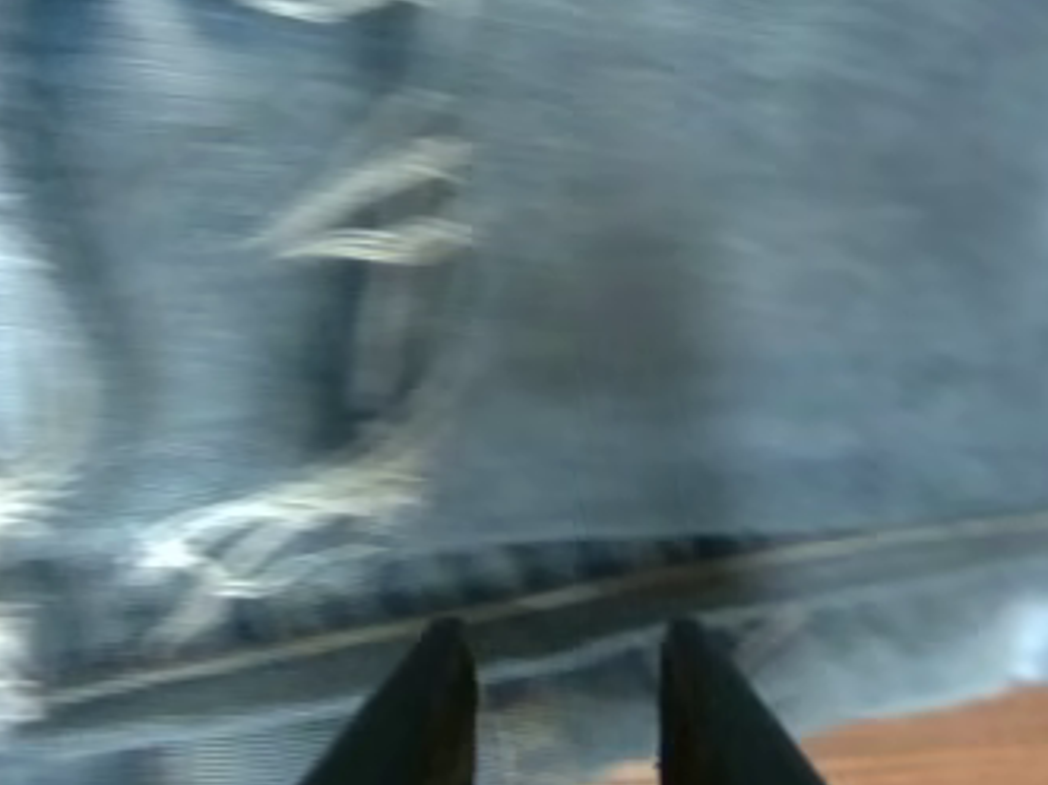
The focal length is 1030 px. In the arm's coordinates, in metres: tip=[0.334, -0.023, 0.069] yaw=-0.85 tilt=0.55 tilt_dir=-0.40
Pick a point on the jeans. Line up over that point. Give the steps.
Jeans: at (555, 185)
Where the gripper would land: (326, 416)
Error right in the picture ~ 0.042 m
Error up in the picture ~ 0.034 m
Picture right, in the arm's axes = (cos(yaw), sin(yaw)) = (cos(-0.85), sin(-0.85)) = (0.660, -0.751)
Picture up, in the arm's axes = (-sin(yaw), cos(yaw)) = (0.751, 0.660)
Move = error right * picture right + error up * picture up = 0.042 * (0.660, -0.751) + 0.034 * (0.751, 0.660) = (0.053, -0.009) m
Goal = tip + move = (0.334, -0.023) + (0.053, -0.009) = (0.387, -0.032) m
Distance to move = sqrt(0.053**2 + (-0.009)**2) = 0.054 m
Already lined up (within 0.02 m)? 0.054 >= 0.02, so no
